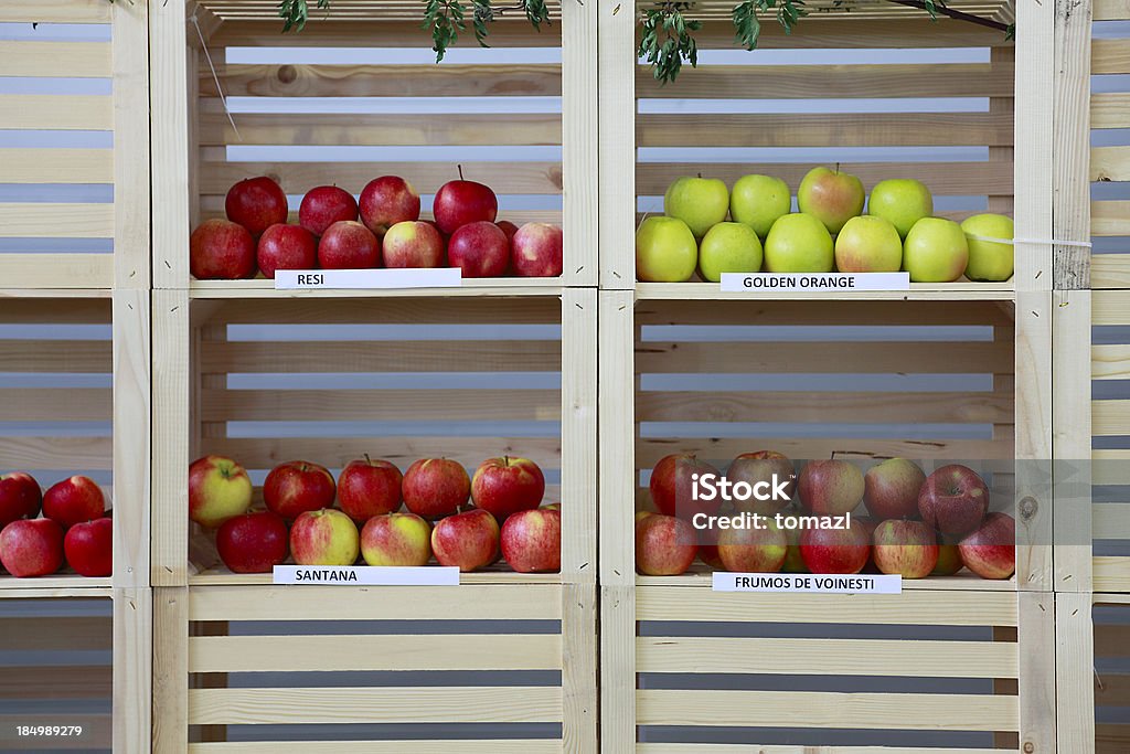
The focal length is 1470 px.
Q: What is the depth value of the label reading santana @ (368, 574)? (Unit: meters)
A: 1.615 meters
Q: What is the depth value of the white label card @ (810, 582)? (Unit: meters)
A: 1.599 meters
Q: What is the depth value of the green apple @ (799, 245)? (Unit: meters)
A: 1.628 meters
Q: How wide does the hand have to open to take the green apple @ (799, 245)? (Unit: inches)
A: 2.9 inches
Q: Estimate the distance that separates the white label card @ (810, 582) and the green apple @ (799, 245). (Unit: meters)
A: 0.369 meters
